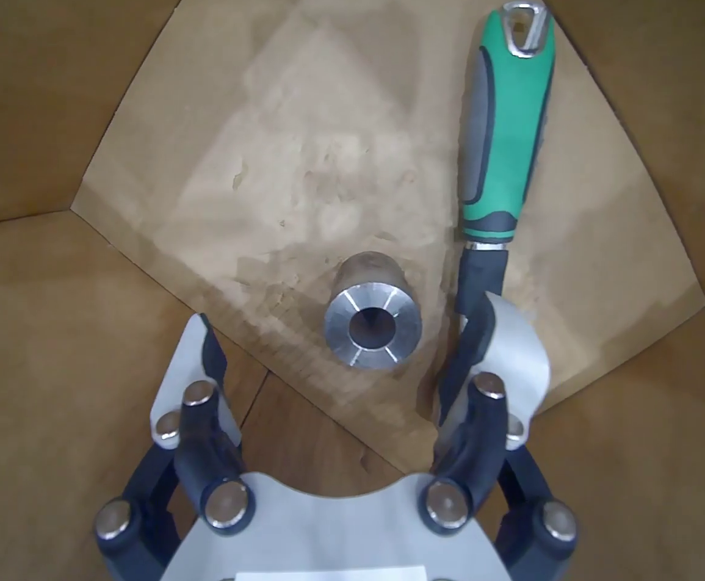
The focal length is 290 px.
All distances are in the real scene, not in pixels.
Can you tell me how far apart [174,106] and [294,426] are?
17.7cm

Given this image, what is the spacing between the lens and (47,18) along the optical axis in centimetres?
7.5

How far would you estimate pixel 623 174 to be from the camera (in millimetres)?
130

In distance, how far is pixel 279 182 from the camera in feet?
0.46

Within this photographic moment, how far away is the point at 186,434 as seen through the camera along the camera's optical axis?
0.238 feet

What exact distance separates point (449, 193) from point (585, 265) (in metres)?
0.08

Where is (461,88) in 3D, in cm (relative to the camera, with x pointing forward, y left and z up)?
(12.1, -4.6, 8.6)

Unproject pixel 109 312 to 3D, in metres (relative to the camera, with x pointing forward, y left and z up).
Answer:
(0.135, 0.115, -0.011)

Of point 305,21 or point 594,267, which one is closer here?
point 305,21

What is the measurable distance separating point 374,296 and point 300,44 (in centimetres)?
10.9

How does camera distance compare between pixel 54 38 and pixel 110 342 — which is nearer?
pixel 54 38

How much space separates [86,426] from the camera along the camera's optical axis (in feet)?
0.34

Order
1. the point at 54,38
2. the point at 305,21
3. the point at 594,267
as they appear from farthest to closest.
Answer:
the point at 594,267 > the point at 305,21 > the point at 54,38

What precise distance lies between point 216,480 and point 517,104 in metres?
0.14

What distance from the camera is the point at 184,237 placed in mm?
154

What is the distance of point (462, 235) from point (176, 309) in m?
0.16

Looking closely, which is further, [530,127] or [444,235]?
[444,235]

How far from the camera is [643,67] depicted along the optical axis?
0.09 metres

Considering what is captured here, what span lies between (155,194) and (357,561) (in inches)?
6.62

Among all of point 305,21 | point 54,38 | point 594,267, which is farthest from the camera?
point 594,267

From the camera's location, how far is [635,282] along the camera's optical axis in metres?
0.15

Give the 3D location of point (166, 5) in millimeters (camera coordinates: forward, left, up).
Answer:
(106, 75, 115)

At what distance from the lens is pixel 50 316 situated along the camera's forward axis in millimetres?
115
